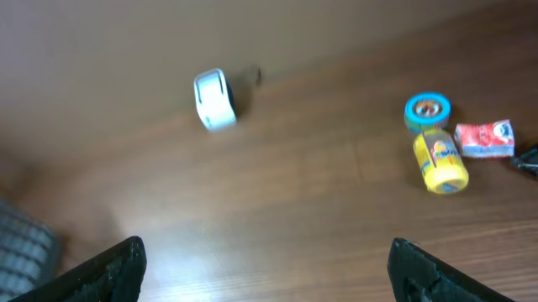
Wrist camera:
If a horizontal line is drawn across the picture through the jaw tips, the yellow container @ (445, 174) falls above it.
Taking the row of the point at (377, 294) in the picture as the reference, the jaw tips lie above it.
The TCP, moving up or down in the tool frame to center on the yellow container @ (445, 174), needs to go 12 cm down.
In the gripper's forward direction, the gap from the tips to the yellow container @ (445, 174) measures 27 cm.
